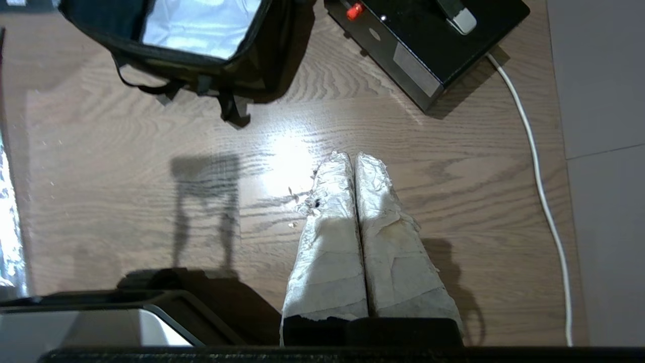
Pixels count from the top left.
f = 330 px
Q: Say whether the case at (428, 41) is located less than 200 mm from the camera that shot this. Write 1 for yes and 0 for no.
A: 0
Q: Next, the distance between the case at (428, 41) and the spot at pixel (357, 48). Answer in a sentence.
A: The case at (428, 41) and the spot at pixel (357, 48) sit about 189 mm from each other.
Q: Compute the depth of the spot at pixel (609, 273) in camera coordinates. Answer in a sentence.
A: In this image, the depth of the spot at pixel (609, 273) is roughly 510 mm.
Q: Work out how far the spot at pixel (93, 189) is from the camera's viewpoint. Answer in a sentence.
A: The scene depth at the spot at pixel (93, 189) is 630 mm.
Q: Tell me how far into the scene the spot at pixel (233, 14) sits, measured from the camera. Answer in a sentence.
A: Measured from the camera, the spot at pixel (233, 14) is 625 mm away.
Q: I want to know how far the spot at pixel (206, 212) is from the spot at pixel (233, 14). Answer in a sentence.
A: Taking depth into account, the spot at pixel (206, 212) and the spot at pixel (233, 14) are 384 mm apart.
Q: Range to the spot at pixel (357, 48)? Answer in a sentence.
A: Measured from the camera, the spot at pixel (357, 48) is 623 mm away.
